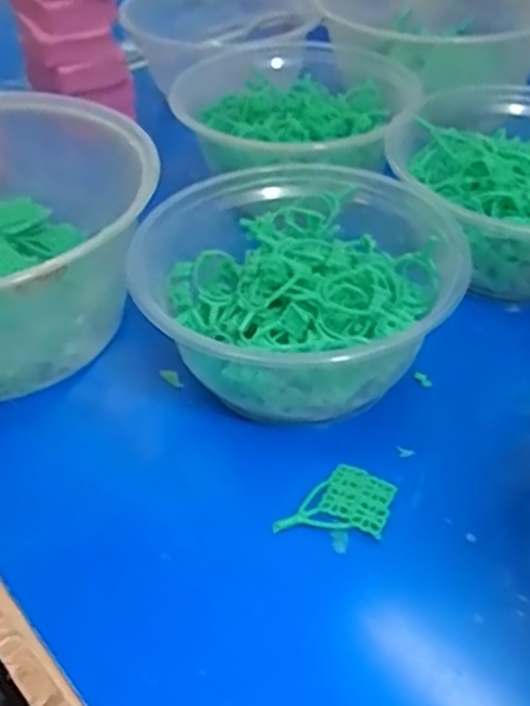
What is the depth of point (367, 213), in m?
0.306
